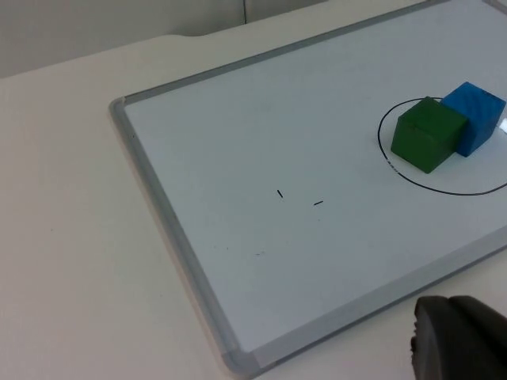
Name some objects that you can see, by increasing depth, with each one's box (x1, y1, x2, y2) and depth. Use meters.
- green cube: [391, 97, 467, 173], 0.485 m
- blue cube: [441, 82, 506, 157], 0.497 m
- whiteboard: [112, 0, 507, 375], 0.513 m

